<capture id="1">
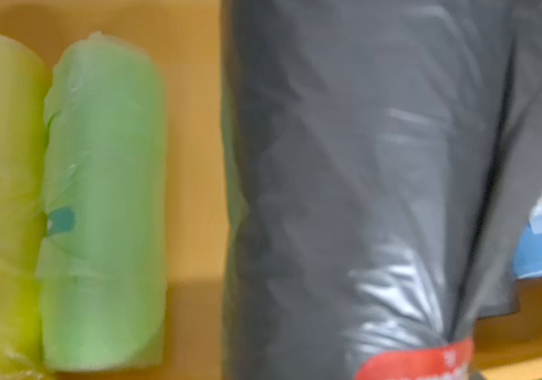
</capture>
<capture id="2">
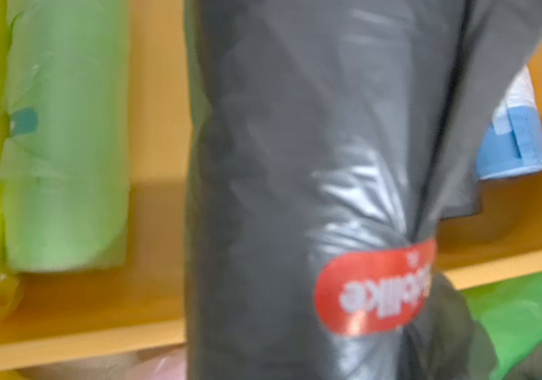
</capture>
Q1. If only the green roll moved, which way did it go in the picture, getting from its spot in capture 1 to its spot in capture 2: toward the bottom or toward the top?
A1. toward the top

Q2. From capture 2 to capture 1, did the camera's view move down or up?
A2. up

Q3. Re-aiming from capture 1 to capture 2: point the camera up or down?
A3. down

